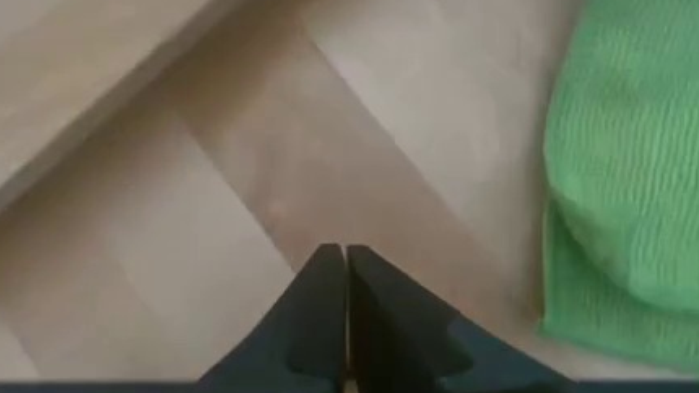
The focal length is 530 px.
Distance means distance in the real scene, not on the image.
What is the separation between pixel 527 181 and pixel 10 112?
140 mm

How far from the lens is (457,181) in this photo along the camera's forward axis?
0.15 m

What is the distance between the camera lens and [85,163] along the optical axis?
15.5cm

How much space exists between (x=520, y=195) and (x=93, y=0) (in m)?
0.13

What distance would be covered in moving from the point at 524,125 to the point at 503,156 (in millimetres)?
10

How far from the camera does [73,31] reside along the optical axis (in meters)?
0.13

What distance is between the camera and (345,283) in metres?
0.10

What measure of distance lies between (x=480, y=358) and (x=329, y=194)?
0.317 feet

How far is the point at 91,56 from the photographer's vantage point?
126 millimetres

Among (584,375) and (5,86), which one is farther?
(584,375)

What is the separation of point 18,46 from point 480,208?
13.2 centimetres

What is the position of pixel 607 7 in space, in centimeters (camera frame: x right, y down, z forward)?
(6.6, -4.9, 14.4)

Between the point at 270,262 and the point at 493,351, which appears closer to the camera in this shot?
the point at 493,351

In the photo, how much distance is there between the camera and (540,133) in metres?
0.15

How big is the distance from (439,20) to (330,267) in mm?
89

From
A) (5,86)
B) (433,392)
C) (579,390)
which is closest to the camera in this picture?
(579,390)

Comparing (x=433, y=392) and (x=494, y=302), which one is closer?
(x=433, y=392)

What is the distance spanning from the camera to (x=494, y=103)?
15.4 cm

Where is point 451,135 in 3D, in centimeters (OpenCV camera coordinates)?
(2.8, -1.8, 15.5)

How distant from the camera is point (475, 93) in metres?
0.15

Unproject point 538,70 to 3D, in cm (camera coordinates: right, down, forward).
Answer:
(5.2, -3.5, 15.3)

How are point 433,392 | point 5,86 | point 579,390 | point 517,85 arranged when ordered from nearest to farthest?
point 579,390
point 433,392
point 5,86
point 517,85

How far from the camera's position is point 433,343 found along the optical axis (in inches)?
2.68
